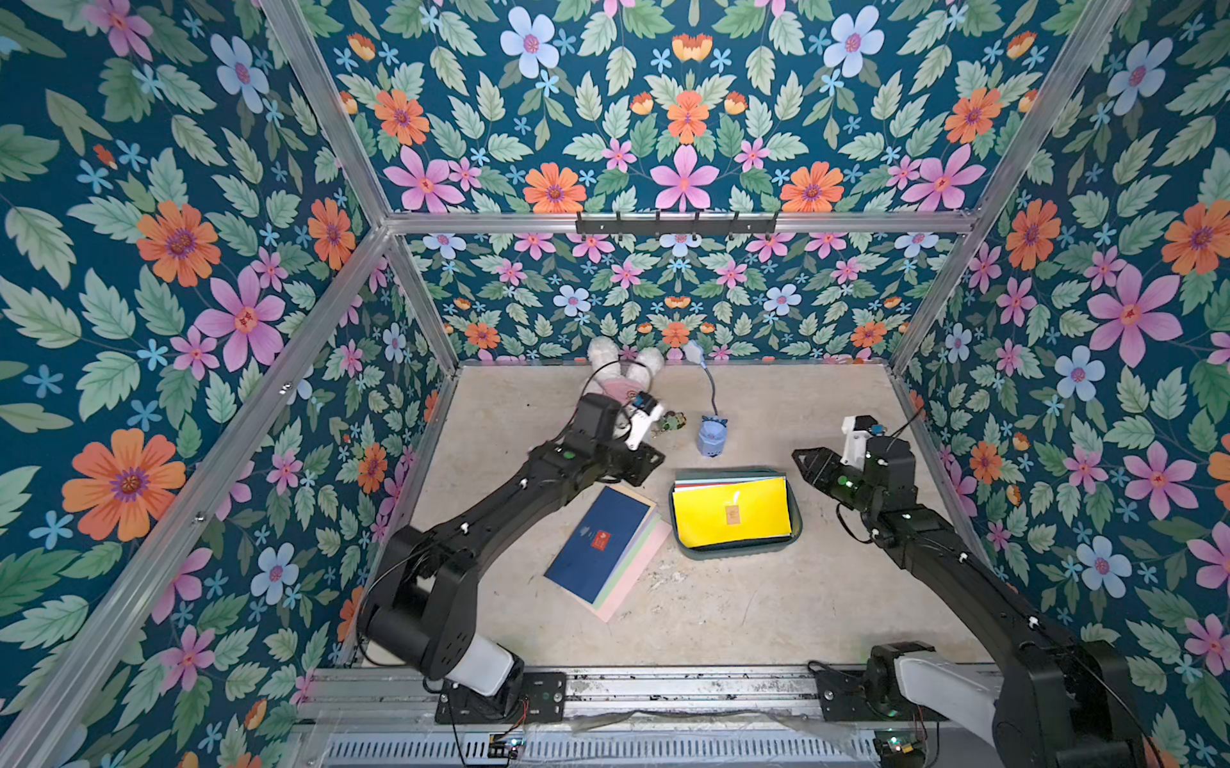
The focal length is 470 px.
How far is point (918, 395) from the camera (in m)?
1.193
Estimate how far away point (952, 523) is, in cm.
96.0
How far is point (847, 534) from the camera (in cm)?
74.0
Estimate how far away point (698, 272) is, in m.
1.057
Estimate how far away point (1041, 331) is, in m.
0.821
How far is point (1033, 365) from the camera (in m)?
0.840
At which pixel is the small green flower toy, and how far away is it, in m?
(674, 422), 1.086 m
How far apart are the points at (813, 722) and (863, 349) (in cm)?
87.4
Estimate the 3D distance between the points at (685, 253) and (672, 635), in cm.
76.4
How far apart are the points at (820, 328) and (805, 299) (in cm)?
10.8
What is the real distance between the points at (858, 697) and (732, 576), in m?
0.265
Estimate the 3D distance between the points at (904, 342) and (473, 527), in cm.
111.8
